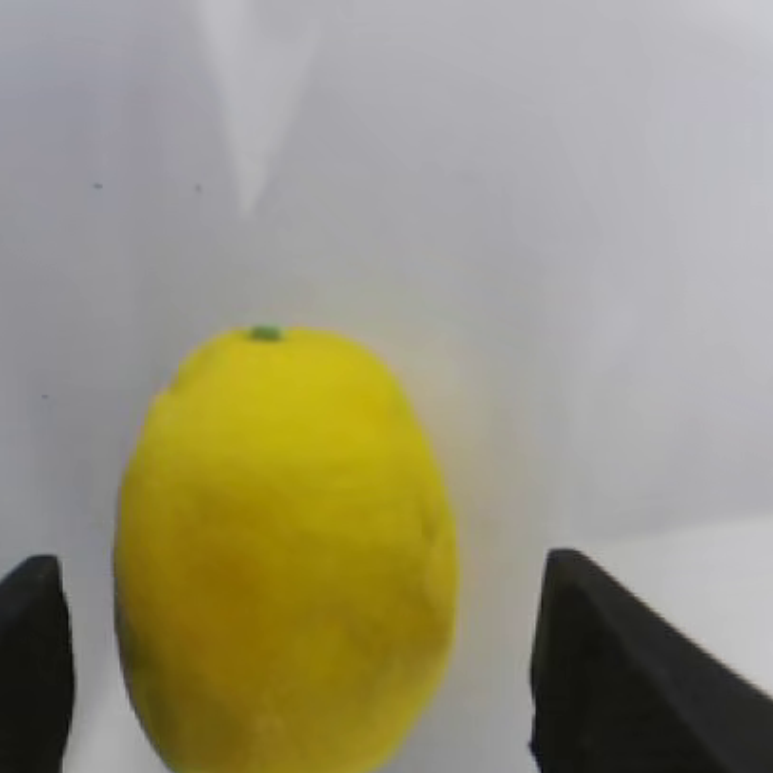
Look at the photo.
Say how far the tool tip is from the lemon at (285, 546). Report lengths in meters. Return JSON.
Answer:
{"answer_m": 0.013}
